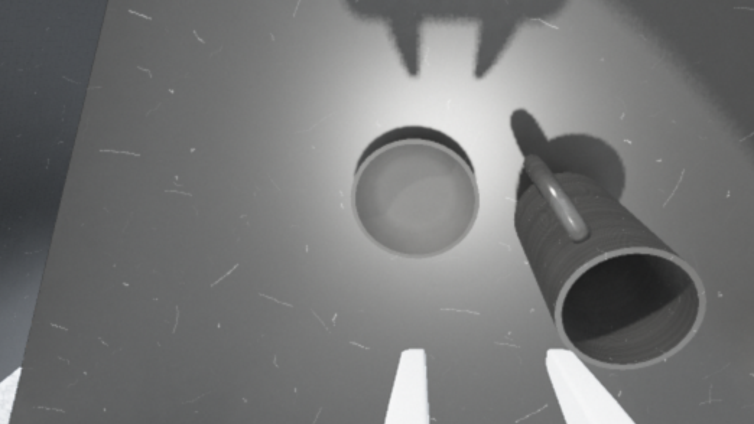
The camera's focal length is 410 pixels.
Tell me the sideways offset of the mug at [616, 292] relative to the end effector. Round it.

Right 0.10 meters.

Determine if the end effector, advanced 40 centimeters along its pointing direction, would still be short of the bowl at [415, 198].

Nope.

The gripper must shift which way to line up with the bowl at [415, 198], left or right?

Left.

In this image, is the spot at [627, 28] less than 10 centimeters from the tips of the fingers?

Nope.

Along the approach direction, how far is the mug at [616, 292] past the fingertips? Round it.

0.13 meters.

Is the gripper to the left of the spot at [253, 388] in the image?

Nope.

